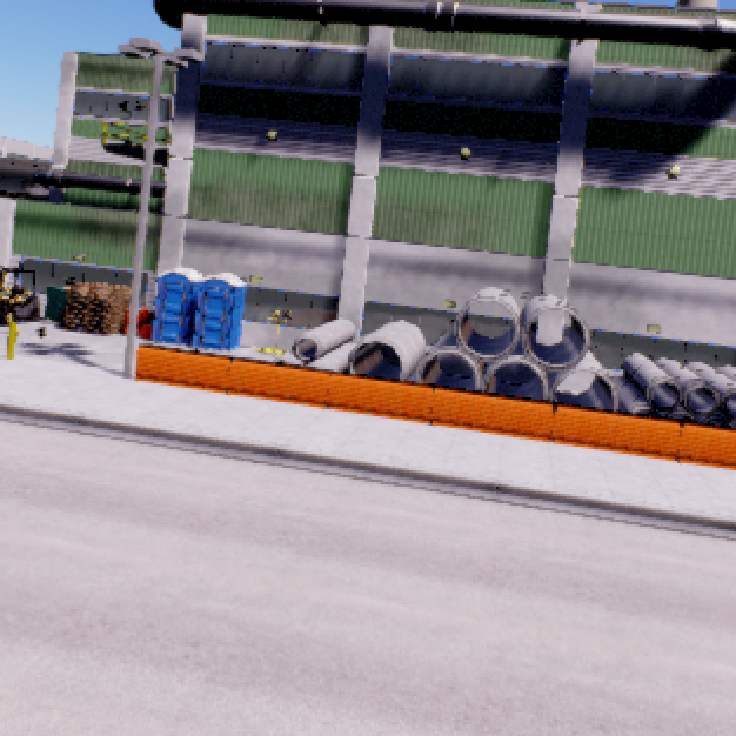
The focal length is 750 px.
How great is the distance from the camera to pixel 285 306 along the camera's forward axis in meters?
31.5

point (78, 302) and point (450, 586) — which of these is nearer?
point (450, 586)

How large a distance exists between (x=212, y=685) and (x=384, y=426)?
11.8 m

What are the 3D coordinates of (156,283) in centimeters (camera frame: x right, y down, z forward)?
(-896, -379, 3207)

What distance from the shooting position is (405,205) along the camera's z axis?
29.8 m

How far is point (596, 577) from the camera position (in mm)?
13360

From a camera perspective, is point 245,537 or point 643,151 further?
point 643,151

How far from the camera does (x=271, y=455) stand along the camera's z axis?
17.8 metres

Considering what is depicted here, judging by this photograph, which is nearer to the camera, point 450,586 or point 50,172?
point 450,586

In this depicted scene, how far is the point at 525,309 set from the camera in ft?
88.3

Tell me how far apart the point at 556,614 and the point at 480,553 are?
2.15 m

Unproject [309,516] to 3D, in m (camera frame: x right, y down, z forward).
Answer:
(-1.08, 2.65, 14.71)

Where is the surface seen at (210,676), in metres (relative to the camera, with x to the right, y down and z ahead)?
(-1.83, 3.52, 9.54)

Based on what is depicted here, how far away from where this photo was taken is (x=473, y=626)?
11302 millimetres

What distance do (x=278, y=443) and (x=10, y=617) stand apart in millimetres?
8354

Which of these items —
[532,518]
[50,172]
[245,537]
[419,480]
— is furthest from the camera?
[50,172]

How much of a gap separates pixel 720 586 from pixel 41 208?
1185 inches

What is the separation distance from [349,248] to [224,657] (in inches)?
868

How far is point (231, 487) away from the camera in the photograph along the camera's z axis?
1574 centimetres

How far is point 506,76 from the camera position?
28.3m

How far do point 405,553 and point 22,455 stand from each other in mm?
8465

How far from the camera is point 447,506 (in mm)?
15983

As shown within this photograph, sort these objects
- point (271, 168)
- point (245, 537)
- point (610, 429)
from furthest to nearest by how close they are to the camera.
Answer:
point (271, 168), point (610, 429), point (245, 537)
